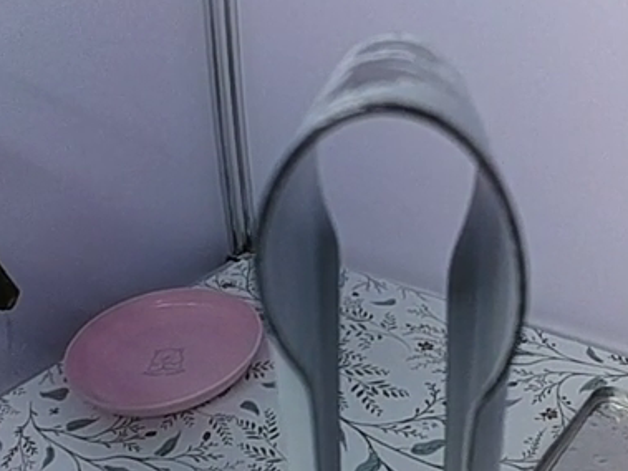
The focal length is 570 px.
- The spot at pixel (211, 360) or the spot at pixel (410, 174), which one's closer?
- The nearer to the camera, of the spot at pixel (410, 174) and the spot at pixel (211, 360), is the spot at pixel (211, 360).
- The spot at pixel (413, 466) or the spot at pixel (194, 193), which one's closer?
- The nearer to the camera, of the spot at pixel (194, 193) and the spot at pixel (413, 466), is the spot at pixel (413, 466).
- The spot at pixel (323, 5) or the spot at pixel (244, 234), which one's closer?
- The nearer to the camera, of the spot at pixel (244, 234) and the spot at pixel (323, 5), is the spot at pixel (323, 5).
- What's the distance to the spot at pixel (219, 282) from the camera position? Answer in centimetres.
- Along the camera's viewing axis, the spot at pixel (219, 282) is 68.3 cm out.
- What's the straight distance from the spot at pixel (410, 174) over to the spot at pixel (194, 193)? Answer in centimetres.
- distance from the spot at pixel (410, 174) to the spot at pixel (194, 193) is roughly 29.5 cm
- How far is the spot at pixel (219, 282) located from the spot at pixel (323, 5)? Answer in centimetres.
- As the crow flies, the spot at pixel (219, 282) to the spot at pixel (323, 5) is 34.7 cm.
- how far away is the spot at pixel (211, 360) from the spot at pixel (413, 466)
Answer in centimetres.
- A string stretched from the spot at pixel (413, 466) to the spot at pixel (211, 360) would measure 22.4 cm.
